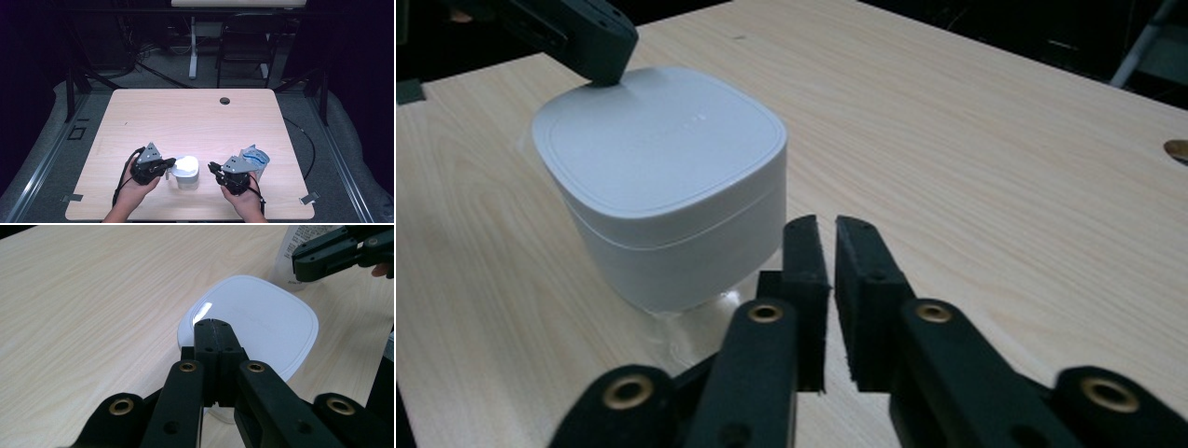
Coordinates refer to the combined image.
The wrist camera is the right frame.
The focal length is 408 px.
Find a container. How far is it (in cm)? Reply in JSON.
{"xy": [662, 176], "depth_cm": 12.3}
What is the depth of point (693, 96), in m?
0.155
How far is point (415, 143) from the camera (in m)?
0.321
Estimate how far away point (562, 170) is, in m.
0.123
